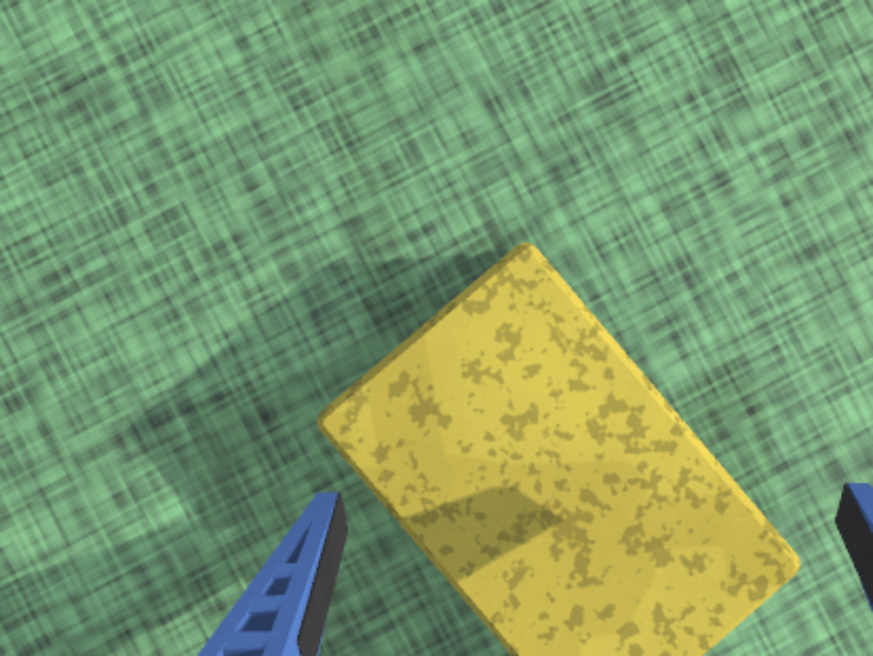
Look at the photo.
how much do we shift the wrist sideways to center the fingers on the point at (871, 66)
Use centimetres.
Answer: 8.3 centimetres to the right
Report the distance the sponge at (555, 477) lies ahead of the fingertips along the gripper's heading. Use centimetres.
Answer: Approx. 2.4 centimetres
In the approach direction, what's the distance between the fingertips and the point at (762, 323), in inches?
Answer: Approx. 2.6 inches
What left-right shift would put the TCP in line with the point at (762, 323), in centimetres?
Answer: 5.1 centimetres to the right
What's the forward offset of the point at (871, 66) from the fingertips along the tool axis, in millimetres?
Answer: Approx. 102 millimetres
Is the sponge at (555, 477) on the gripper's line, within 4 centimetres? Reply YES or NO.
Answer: YES
